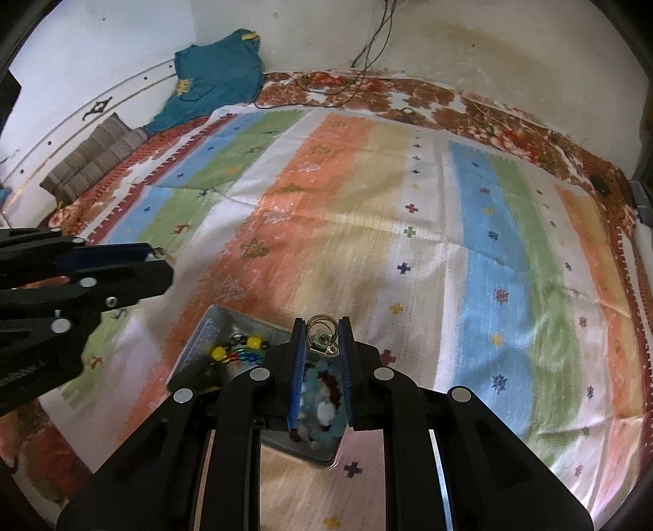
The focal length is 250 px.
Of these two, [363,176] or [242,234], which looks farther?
[363,176]

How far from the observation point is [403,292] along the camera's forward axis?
27.7 centimetres

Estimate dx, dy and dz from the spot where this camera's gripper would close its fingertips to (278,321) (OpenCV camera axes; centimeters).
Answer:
(-5.2, 2.1, 13.3)

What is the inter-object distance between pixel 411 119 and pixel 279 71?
63.8 cm

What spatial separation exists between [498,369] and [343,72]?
101.1 centimetres

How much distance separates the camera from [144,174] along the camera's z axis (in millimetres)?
472

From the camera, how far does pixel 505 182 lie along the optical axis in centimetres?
42.4

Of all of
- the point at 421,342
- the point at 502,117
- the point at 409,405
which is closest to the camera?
the point at 409,405

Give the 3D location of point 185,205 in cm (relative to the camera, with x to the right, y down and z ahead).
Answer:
(-24.2, -10.6, 37.5)

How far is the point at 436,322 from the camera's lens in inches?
9.80

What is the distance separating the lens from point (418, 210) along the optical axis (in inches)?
13.90

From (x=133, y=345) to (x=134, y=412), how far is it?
0.08 meters

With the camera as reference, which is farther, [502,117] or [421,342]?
[502,117]

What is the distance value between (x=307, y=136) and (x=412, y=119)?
0.33 m

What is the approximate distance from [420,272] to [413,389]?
240 millimetres

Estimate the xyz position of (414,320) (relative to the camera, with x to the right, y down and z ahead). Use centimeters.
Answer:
(9.5, 5.7, 25.4)

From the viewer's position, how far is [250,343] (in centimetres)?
23.5

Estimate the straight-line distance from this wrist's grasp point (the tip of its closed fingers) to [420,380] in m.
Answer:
0.14

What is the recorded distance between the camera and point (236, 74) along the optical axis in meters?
0.69

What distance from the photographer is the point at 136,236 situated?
34.0 centimetres

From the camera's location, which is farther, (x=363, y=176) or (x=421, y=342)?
(x=363, y=176)

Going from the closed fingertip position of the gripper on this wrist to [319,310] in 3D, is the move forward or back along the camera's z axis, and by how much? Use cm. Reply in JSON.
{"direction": "forward", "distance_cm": 14.0}

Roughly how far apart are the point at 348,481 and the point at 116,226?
0.54 m

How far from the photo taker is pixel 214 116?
64.7cm

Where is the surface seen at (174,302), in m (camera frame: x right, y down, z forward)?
(-0.184, 0.043, 0.263)

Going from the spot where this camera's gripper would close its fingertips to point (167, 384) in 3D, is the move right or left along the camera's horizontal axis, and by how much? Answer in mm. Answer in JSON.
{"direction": "left", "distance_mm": 124}

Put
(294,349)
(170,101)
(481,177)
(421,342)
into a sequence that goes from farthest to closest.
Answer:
(170,101), (481,177), (421,342), (294,349)
